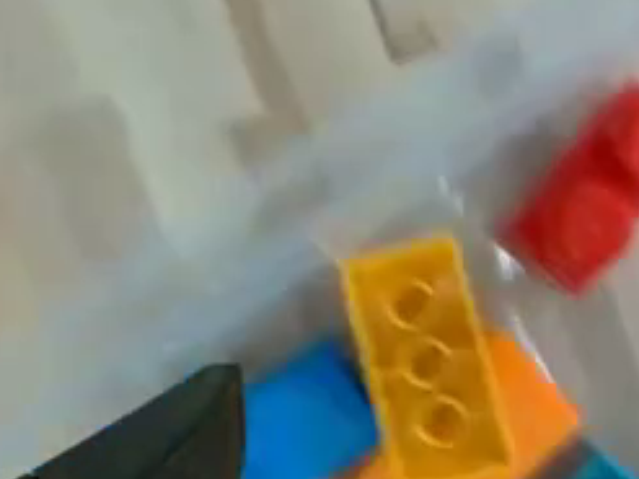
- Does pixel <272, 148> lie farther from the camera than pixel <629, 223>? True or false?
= true
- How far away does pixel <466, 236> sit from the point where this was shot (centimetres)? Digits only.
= 27.4
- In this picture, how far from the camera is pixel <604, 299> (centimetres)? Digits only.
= 27.4
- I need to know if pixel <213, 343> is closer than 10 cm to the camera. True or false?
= false
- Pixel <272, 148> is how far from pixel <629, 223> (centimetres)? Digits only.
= 11.4
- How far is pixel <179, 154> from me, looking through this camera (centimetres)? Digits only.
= 27.5
